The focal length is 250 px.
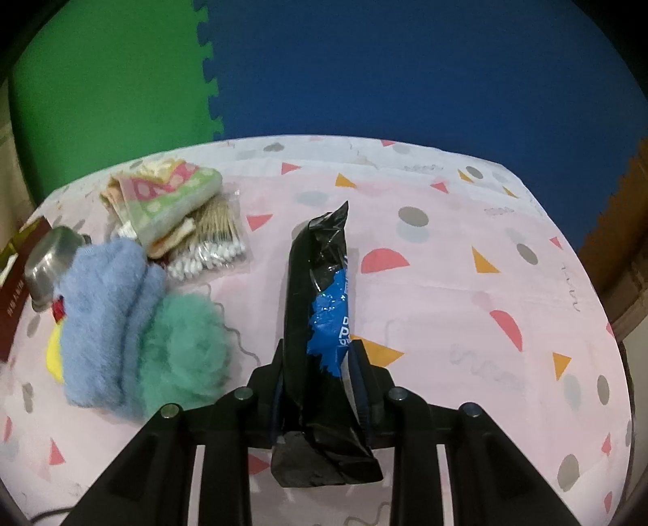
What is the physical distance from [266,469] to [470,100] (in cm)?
50.9

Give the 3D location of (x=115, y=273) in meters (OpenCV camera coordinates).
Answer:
(-0.115, -0.003, 0.105)

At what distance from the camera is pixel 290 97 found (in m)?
0.31

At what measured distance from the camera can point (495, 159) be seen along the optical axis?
341 millimetres

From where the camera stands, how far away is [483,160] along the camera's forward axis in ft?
1.13

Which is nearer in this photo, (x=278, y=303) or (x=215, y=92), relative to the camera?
(x=278, y=303)

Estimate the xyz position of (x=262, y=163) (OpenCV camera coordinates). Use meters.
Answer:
(-0.075, -0.150, 0.291)

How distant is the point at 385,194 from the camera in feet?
0.81

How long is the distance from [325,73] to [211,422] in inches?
16.38

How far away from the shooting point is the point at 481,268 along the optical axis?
0.18 m

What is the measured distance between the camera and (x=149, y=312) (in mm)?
120

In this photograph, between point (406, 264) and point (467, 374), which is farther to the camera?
point (406, 264)

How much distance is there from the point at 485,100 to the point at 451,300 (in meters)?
0.38

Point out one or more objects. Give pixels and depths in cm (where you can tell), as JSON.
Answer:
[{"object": "blue fluffy cloth", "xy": [104, 315]}, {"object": "green fluffy cloth", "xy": [182, 352], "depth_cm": 10.8}, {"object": "folded pink-green towel", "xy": [169, 194], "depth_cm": 18.0}]

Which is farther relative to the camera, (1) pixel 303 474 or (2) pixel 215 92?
(2) pixel 215 92

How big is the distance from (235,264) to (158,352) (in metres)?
0.09

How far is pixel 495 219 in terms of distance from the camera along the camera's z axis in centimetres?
23.5

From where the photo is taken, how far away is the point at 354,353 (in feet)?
0.34
